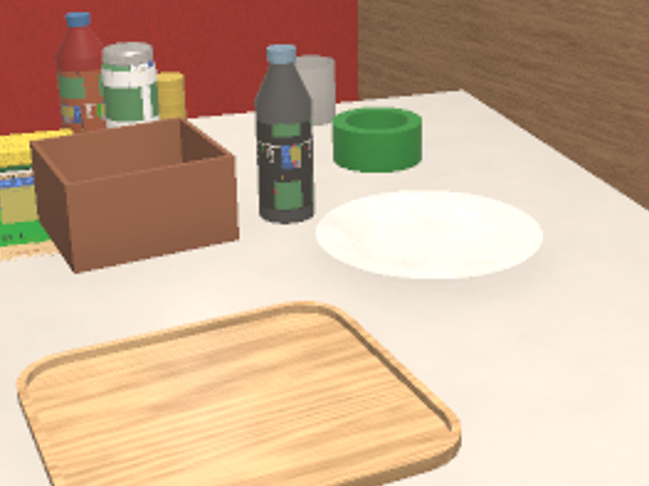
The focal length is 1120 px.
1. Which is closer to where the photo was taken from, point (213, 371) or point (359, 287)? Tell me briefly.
Point (213, 371) is in front.
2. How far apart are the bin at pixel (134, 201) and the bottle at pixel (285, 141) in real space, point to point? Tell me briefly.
I'd say 6.6 inches.
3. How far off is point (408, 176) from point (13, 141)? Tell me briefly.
Approximately 19.0 inches.
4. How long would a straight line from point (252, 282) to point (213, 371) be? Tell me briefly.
About 6.6 inches, straight-line.
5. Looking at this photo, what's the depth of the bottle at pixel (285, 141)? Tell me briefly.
44.5 inches.
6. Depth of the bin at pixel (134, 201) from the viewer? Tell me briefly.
Depth: 41.9 inches.
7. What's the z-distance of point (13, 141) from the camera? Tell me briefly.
Point (13, 141) sits about 53.3 inches away.
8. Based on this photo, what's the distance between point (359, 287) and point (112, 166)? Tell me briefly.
I get 13.2 inches.
